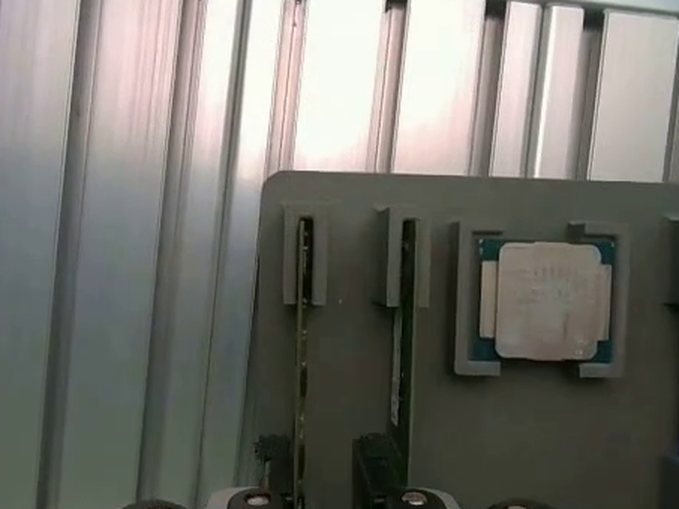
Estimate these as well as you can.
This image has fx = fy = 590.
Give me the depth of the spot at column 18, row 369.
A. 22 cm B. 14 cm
A.

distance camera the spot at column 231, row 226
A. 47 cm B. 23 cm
B.

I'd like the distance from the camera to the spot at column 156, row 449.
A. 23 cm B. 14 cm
A.

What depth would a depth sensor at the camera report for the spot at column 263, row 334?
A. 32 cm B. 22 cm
B.

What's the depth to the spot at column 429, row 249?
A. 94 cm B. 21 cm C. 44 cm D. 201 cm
B.

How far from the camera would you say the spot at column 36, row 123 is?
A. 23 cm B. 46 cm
A.

